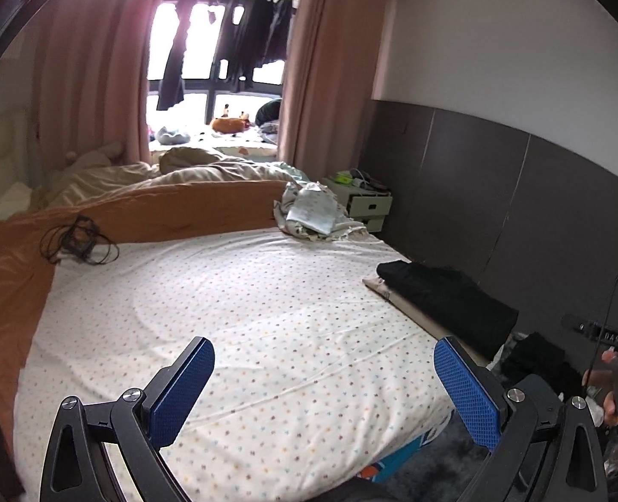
Next: pixel [411, 116] or pixel [125, 258], which is closer to the camera? That's pixel [125, 258].
Answer this for the image: pixel [492, 188] closer to the camera than pixel [535, 300]? No
Can you tell how far pixel [492, 258] is from the camera? Roughly 4.2 ft.
Is pixel [503, 446] nearer the camera than pixel [418, 228], or is it the reverse? Pixel [503, 446] is nearer.
What distance is there between pixel [503, 446] and pixel [535, 300]? I get 5.2 ft.
